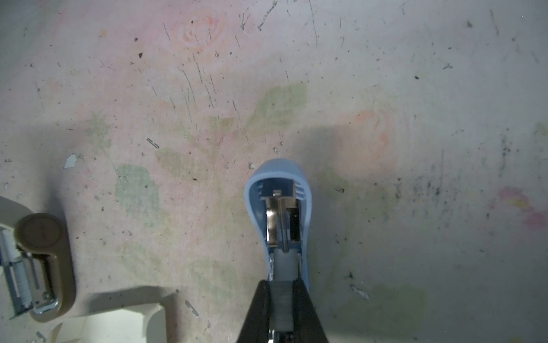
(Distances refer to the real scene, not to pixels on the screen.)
point-to-point distance the point at <235, 321>–the point at <280, 89>:
148 mm
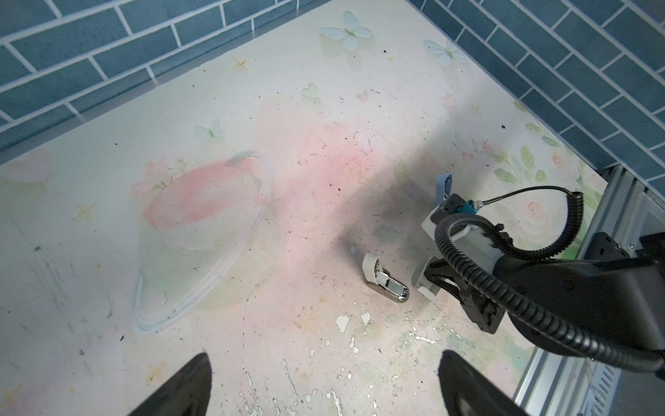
point-to-point distance the point at <73, 155>–the point at <188, 309>:
268 mm
